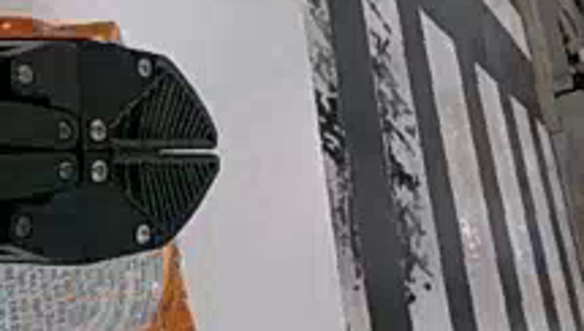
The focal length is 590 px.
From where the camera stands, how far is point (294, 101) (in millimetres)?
523

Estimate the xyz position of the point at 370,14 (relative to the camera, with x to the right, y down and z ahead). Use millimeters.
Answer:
(362, -691, 2661)

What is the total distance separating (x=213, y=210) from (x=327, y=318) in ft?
0.470

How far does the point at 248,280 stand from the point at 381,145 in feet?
6.748

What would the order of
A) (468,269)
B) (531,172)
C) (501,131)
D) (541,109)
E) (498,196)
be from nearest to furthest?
(468,269) → (498,196) → (501,131) → (531,172) → (541,109)

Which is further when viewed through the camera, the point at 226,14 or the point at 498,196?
the point at 498,196

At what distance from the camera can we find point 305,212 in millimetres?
492

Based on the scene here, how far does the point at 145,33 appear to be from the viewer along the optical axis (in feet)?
1.311

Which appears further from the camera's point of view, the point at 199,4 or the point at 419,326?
the point at 419,326

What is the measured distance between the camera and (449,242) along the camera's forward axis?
2.785m

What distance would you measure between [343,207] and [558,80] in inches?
200.31

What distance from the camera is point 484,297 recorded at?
301.2 cm

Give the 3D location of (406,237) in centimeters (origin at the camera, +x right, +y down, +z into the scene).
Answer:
(47.0, 29.6, 239.3)

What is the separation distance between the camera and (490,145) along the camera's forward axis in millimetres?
3818

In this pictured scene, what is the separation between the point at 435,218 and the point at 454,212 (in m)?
0.277

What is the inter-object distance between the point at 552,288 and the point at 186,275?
4503mm

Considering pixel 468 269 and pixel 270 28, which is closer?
pixel 270 28

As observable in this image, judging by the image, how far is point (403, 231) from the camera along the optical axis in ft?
7.846

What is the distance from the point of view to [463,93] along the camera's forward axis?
3.589m

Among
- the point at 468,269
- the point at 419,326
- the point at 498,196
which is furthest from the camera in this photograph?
the point at 498,196

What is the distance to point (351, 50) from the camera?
7.904ft

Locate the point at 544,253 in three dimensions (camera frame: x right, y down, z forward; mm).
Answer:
(1955, 694, 4344)

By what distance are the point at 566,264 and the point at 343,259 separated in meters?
3.821
